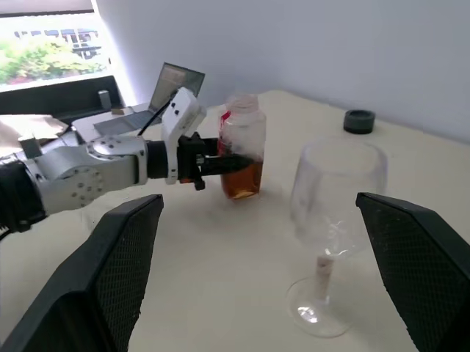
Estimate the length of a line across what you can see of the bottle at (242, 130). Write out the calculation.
True size ≈ 14.8 cm
Edges: (239, 198), (244, 94)
Apparent size = sqrt((244 - 239)^2 + (198 - 94)^2) = 104 px
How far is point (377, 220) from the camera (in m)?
0.092
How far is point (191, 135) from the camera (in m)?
0.365
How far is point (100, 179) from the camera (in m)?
0.320
